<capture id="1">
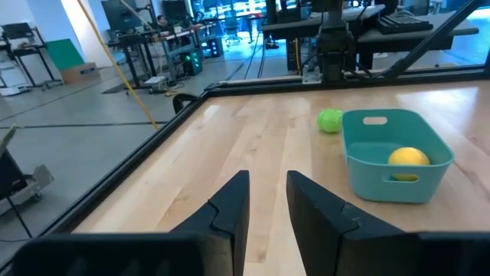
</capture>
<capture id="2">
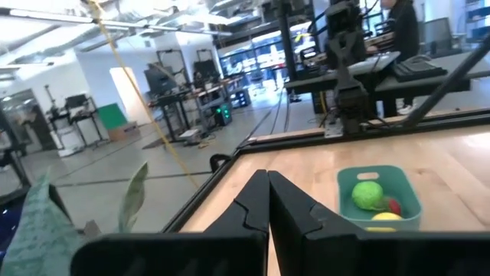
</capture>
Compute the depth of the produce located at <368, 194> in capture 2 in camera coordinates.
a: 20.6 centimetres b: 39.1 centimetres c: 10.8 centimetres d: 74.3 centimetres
b

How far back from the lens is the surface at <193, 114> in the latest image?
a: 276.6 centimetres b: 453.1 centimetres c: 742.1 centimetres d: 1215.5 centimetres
b

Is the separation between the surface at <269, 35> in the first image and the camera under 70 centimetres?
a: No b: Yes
a

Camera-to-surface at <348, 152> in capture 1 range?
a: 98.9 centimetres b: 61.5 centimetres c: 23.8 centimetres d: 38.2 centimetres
d

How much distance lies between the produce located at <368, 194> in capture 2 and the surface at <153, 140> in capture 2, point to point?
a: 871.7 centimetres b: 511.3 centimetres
b

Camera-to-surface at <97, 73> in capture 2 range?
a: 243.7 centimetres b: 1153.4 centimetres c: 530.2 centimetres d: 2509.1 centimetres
c

